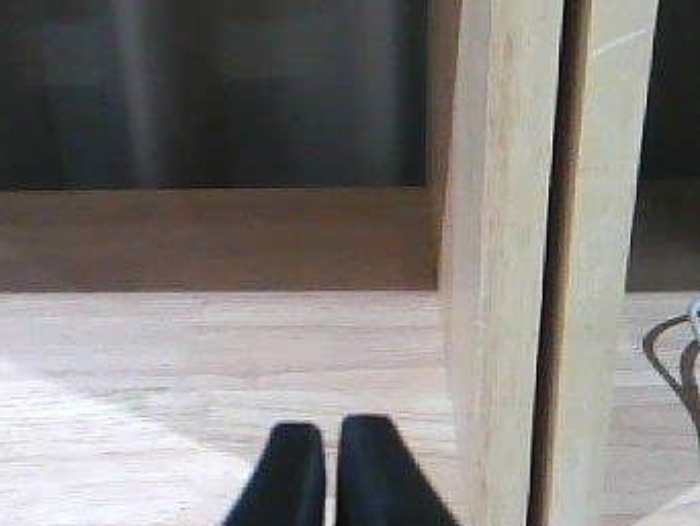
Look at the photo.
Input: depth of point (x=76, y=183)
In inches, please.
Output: Estimated at 26.2 in.
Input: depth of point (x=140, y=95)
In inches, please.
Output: Estimated at 25.1 in.
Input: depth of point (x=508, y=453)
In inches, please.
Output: Estimated at 12.2 in.
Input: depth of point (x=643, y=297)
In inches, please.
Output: Estimated at 18.9 in.
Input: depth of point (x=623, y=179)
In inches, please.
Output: Estimated at 10.8 in.
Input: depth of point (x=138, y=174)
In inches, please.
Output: Estimated at 25.9 in.
